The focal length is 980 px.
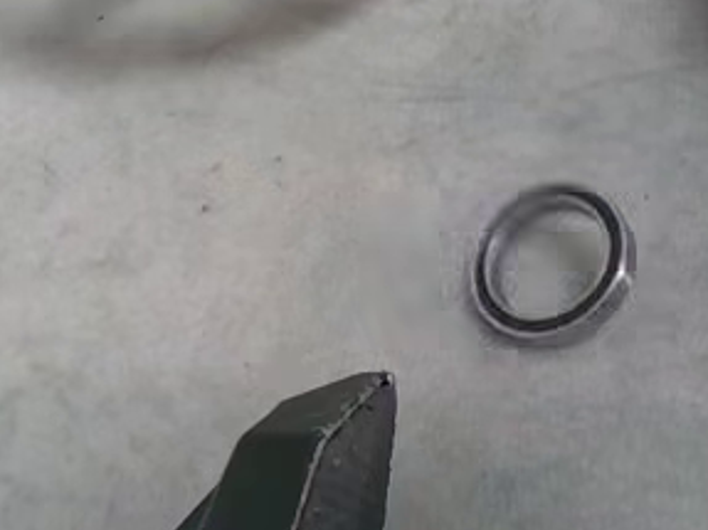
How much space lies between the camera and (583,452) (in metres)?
0.104

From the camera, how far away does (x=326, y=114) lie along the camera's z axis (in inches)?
5.95

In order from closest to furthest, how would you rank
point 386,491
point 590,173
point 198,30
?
point 386,491 < point 590,173 < point 198,30

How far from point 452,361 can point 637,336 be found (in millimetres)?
22

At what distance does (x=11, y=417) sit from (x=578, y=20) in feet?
0.336

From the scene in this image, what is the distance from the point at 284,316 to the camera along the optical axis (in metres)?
0.125

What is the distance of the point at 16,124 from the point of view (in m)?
0.161

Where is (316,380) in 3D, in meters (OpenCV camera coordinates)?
(-0.004, 0.014, 0.117)

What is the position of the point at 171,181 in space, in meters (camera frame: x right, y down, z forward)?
(-0.025, -0.012, 0.146)

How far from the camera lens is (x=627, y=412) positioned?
0.106 meters

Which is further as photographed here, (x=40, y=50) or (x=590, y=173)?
(x=40, y=50)

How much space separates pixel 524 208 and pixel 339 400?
0.137 feet

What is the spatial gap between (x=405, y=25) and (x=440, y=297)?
0.197 ft

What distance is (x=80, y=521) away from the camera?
0.361 feet

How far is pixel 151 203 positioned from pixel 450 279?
0.046m

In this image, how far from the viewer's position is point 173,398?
0.391ft

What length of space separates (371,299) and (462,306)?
1.2 cm

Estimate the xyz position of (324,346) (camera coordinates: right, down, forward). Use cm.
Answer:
(-0.3, 1.0, 12.0)

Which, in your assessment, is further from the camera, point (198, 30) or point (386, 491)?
point (198, 30)

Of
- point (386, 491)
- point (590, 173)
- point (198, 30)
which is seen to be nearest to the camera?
point (386, 491)

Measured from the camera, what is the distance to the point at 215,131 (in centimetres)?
15.2

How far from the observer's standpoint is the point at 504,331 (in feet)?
0.380
